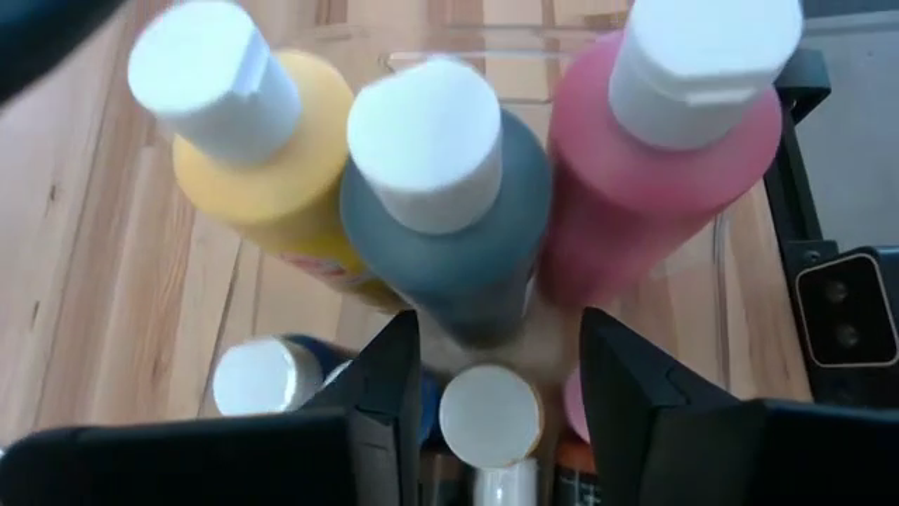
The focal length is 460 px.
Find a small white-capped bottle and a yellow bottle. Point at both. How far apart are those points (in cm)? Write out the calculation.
Small white-capped bottle: pixel (489, 415), depth ≈ 12.7 cm
Yellow bottle: pixel (274, 141), depth ≈ 10.2 cm
Offset in the image plane ≈ 8.6 cm
Depth offset = 12.7 - 10.2 = 2.5 cm
Distance = √(offset in the image plane² + depth offset²) = √(8.6² + 2.5²) = 9.0 cm
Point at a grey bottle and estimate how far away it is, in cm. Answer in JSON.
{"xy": [450, 225], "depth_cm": 9.3}
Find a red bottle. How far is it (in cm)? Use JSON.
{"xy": [662, 167], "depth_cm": 10.0}
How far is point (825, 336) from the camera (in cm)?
19.3
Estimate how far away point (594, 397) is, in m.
0.093
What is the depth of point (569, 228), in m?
0.138
